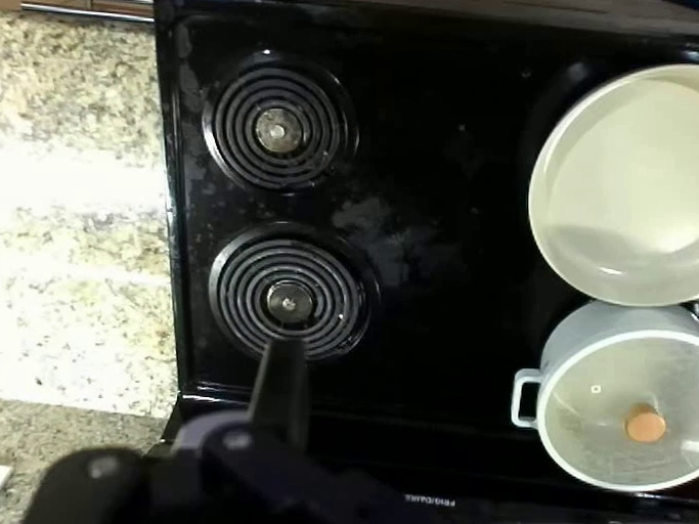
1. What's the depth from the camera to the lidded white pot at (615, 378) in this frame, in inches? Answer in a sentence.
It's 34.7 inches away.
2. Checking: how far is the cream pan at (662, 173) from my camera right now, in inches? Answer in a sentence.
Its depth is about 33.3 inches.
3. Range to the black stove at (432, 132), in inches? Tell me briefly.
34.5 inches.
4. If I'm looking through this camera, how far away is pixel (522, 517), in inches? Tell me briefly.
About 36.4 inches.
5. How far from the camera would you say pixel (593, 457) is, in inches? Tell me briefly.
36.4 inches from the camera.
